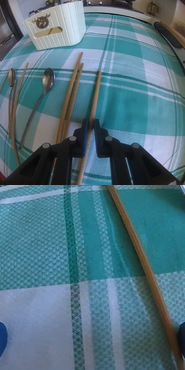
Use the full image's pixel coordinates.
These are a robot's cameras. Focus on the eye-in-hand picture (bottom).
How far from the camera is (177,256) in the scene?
12.5 cm

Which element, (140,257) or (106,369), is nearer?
(106,369)

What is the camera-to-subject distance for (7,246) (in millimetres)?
130

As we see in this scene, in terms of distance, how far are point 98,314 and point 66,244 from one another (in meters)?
0.05

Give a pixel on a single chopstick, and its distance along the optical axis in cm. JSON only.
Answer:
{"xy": [144, 260], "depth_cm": 12.5}

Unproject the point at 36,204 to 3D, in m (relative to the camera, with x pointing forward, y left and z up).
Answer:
(0.141, 0.042, 0.054)

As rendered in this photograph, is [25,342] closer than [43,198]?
Yes

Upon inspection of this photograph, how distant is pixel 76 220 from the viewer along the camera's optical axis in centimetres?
13.5

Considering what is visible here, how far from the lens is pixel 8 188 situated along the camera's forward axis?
0.484ft

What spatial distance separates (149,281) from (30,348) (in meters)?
0.08

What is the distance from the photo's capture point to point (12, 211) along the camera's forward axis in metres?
0.14

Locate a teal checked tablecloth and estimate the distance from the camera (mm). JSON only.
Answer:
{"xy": [33, 232], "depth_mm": 133}

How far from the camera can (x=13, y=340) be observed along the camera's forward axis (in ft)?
0.36

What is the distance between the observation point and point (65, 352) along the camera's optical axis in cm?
10.7

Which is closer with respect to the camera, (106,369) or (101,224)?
(106,369)

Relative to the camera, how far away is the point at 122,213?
0.447ft

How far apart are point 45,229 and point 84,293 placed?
5.2cm

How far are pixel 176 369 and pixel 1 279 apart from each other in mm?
121

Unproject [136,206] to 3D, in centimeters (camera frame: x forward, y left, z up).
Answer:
(13.8, -3.2, 5.1)
